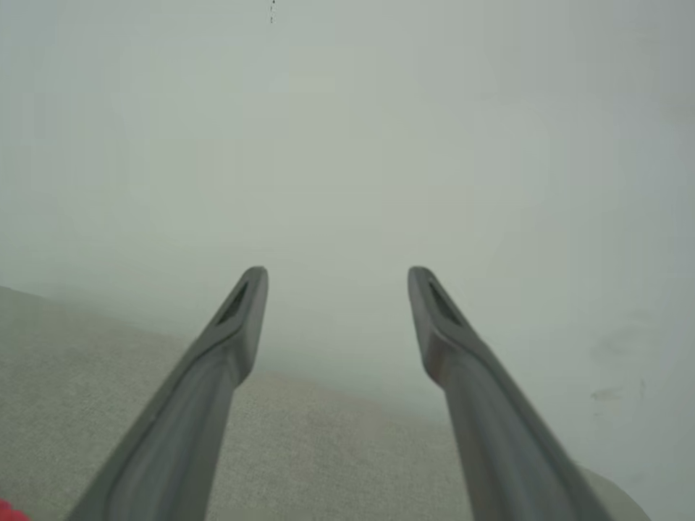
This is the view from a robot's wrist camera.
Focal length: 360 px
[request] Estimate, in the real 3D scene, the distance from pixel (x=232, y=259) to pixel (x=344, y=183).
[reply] About 25.8 centimeters apart.
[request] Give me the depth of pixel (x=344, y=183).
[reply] I'd say 59.7 centimeters.
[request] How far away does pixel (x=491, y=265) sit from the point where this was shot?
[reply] 57.9 centimeters, roughly.
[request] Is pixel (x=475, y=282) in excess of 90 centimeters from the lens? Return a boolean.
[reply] False
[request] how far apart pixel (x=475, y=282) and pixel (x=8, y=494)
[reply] approx 59.9 centimeters
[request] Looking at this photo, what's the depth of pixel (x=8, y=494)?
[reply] Somewhere near 25.1 centimeters.
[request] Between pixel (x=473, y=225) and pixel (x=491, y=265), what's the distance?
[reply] It comes to 7.1 centimeters.
